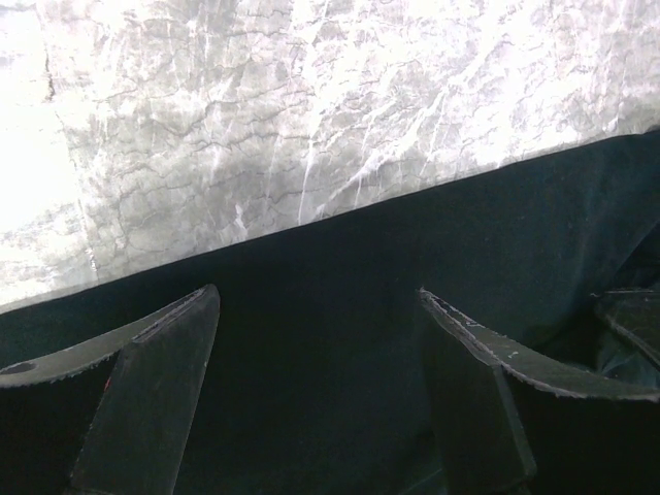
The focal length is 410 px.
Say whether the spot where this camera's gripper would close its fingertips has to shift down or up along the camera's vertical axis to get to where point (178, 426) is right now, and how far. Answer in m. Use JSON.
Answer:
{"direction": "down", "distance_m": 0.034}

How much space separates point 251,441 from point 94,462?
9.6cm

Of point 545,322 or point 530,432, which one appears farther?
point 545,322

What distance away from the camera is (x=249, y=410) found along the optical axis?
16.2 cm

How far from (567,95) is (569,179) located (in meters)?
0.049

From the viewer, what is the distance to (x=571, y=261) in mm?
240

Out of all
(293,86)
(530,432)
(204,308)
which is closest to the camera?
(530,432)

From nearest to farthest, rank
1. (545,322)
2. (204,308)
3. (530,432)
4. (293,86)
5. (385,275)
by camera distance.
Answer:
1. (530,432)
2. (204,308)
3. (293,86)
4. (385,275)
5. (545,322)

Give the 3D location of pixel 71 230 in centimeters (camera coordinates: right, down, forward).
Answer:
(-8.4, -0.6, 13.2)

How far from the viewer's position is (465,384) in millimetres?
93

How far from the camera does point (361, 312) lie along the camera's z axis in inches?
7.12

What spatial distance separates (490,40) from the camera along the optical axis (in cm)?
20.3

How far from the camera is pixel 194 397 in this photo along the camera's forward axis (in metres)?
0.129

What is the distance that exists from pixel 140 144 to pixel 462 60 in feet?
0.503

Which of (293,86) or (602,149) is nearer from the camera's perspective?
(293,86)

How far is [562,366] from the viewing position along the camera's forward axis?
3.21 inches

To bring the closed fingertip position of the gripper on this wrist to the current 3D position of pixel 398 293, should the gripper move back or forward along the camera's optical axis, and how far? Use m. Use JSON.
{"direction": "forward", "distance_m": 0.040}

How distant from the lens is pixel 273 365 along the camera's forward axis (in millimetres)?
165

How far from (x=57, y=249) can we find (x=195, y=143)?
5.8 centimetres

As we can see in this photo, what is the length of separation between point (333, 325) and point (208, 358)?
55mm

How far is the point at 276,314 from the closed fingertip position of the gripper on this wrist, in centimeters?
2.2

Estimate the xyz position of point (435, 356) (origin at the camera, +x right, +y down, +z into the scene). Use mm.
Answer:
(32, 32, 120)

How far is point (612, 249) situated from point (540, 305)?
6.9cm

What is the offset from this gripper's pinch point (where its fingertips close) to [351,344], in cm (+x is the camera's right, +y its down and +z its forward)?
(1.6, 2.5, 3.1)

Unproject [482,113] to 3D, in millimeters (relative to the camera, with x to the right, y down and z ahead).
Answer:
(79, -70, 205)

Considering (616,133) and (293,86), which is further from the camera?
(616,133)

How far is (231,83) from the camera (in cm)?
14.9
